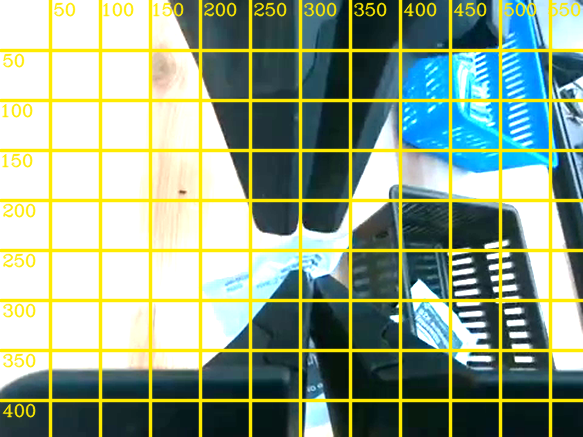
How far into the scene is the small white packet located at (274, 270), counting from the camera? Around 0.108 m.
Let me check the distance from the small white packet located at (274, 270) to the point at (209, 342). Around 0.090 m.
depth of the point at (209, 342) Around 0.180 m.
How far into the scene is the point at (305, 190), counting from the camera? Around 0.103 m.
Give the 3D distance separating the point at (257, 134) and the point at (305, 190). Around 0.019 m.
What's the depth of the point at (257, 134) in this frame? Around 0.096 m.
